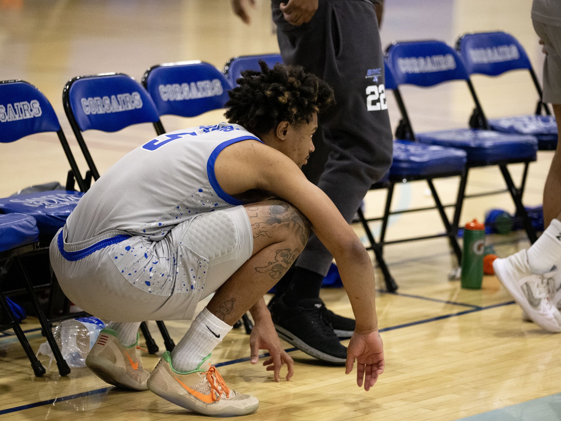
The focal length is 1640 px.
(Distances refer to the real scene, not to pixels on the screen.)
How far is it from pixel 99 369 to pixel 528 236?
13.1 feet

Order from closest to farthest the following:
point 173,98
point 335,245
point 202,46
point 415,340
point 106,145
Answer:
point 335,245 → point 415,340 → point 173,98 → point 106,145 → point 202,46

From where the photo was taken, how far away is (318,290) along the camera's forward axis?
5.84 m

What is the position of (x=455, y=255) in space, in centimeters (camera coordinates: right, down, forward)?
(96, 25, 903)

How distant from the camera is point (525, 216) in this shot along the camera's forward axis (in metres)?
8.59

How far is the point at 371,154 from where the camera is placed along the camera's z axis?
5.87m

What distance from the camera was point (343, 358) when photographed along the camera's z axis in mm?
5572

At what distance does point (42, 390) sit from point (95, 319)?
3.21 feet

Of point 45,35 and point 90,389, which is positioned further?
point 45,35

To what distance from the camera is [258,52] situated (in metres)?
21.6

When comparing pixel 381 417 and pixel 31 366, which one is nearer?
pixel 381 417

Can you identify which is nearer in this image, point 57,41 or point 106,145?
point 106,145

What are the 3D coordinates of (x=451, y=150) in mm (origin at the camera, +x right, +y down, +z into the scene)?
(825, -288, 7914)

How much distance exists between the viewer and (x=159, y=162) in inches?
177

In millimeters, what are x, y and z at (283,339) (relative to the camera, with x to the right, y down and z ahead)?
(10, 450, 5737)

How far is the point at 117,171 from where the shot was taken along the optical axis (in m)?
4.58

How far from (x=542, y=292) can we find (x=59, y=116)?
952cm

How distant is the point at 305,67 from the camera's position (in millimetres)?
5996

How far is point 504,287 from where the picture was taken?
6730mm

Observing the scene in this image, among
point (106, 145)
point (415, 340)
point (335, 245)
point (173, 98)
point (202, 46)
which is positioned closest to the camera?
point (335, 245)

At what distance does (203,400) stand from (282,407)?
12.2 inches

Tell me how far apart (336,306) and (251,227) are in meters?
2.76

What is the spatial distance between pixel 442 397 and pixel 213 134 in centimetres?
107
